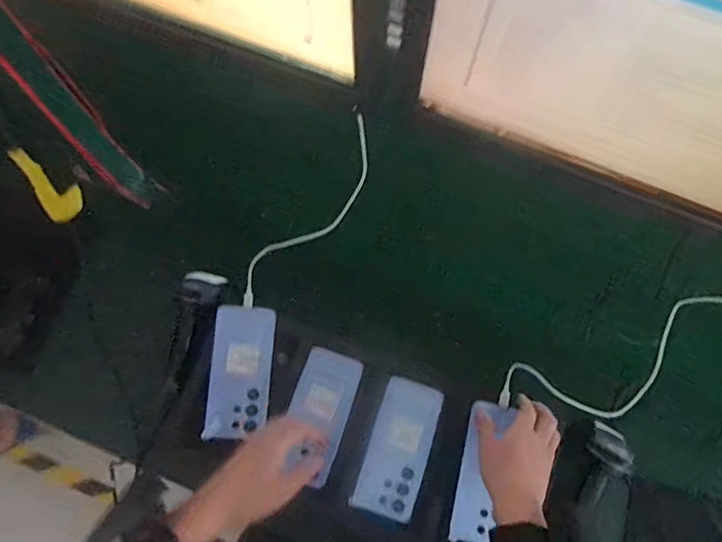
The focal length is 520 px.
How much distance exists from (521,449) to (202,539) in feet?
1.10

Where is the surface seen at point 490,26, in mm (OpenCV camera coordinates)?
(67, -127, 270)

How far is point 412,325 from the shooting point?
2.304 feet

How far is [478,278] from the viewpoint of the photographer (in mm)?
703

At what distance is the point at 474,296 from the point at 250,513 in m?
0.39

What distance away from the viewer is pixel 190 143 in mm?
818

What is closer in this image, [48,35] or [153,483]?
[153,483]

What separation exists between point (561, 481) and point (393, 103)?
53.6 centimetres

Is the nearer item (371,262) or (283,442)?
(283,442)

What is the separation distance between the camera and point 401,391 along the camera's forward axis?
0.69 m

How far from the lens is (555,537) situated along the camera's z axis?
25.89 inches

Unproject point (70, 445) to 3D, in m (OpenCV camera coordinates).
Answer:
(-0.783, 0.468, 1.395)

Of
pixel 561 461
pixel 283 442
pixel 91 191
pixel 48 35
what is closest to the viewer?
pixel 283 442

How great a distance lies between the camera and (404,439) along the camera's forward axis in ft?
2.22

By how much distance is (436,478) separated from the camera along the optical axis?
0.66 m

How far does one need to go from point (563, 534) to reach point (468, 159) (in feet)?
1.62

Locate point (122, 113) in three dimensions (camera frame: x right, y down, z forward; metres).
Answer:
(-0.334, -0.221, 0.727)

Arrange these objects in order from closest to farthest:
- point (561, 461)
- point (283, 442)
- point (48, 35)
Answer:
point (283, 442) < point (48, 35) < point (561, 461)

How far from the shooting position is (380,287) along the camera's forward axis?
0.71 metres

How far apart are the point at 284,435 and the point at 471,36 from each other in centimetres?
40.2

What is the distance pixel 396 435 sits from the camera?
67.7 centimetres

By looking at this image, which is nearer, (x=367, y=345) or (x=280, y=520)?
(x=280, y=520)

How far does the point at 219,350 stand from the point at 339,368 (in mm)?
159
